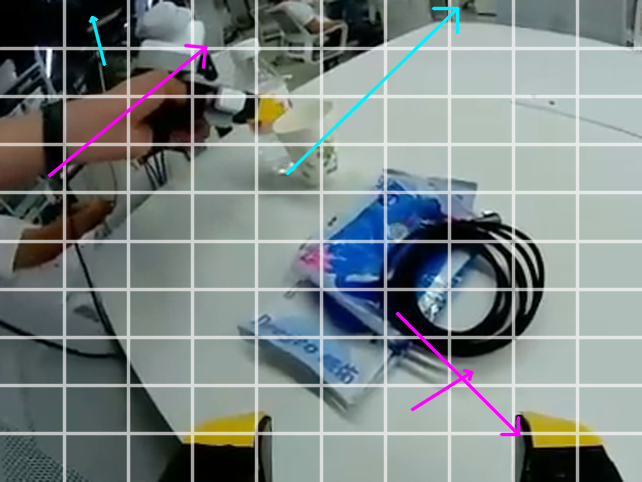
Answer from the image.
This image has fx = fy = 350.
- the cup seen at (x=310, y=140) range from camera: 34.4 cm
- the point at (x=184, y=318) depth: 31.7 cm
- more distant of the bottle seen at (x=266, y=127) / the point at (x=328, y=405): the bottle seen at (x=266, y=127)
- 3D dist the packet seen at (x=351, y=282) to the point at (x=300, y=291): 6.0 cm
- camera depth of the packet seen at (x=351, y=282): 23.1 cm
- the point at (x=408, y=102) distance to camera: 49.7 cm
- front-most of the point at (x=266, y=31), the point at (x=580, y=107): the point at (x=580, y=107)
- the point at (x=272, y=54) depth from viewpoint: 414.1 cm
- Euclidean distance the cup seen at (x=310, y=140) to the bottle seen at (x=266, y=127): 6.9 cm
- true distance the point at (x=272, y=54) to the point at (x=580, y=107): 452.9 cm
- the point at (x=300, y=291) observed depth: 27.6 cm
